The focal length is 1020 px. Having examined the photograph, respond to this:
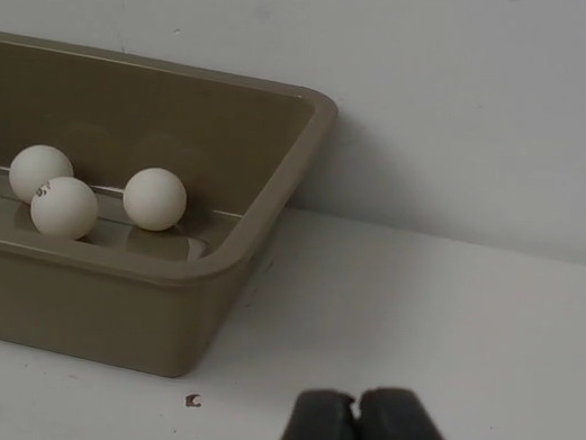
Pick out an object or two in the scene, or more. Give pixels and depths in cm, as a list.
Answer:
- balls (64, 209): 63.3 cm

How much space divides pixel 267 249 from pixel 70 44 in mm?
193

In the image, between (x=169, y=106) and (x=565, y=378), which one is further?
(x=169, y=106)

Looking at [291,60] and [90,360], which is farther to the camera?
[291,60]

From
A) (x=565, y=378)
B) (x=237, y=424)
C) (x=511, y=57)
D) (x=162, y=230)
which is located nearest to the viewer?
(x=237, y=424)

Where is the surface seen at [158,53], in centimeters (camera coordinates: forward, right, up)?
(68.8, -9.1, 11.2)

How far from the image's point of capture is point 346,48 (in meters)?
0.64

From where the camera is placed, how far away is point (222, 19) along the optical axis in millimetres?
660

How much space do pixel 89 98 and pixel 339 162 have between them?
0.567 feet

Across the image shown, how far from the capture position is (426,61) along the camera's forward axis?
2.074 feet

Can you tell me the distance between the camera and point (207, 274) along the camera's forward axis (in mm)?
474

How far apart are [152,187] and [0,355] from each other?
0.15 metres

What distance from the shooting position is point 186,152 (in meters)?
0.69

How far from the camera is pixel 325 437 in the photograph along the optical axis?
0.10m

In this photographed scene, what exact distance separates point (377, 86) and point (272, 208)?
0.16 m

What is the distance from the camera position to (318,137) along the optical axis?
604 millimetres

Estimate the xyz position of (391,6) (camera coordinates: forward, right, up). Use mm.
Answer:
(620, 61, 131)

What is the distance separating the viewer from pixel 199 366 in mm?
558
